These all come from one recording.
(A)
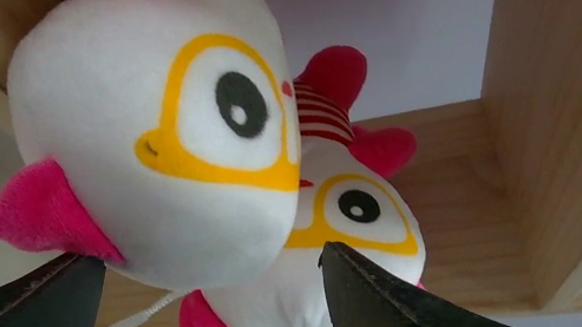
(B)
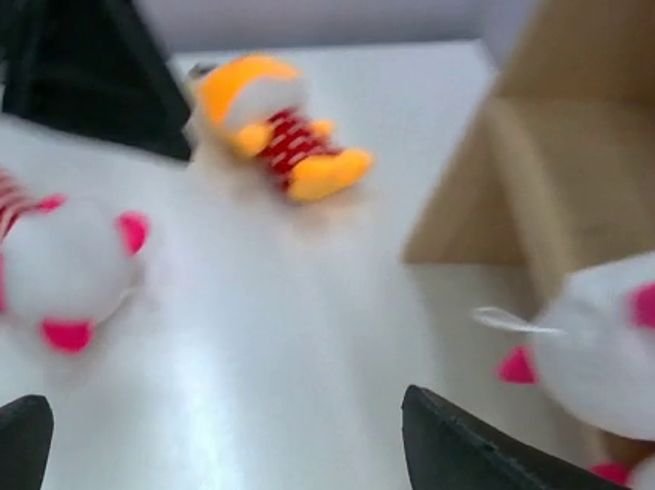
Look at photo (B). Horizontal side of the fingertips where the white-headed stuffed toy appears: left
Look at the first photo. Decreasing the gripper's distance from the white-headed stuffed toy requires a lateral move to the left.
